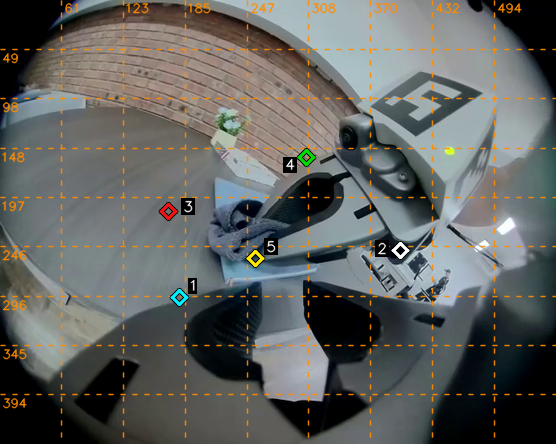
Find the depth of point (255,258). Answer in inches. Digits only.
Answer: 4.8
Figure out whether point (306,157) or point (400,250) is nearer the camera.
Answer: point (400,250)
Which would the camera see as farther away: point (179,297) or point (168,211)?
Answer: point (168,211)
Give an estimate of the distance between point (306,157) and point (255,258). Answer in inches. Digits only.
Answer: 32.9
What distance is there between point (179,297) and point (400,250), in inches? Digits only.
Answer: 7.3
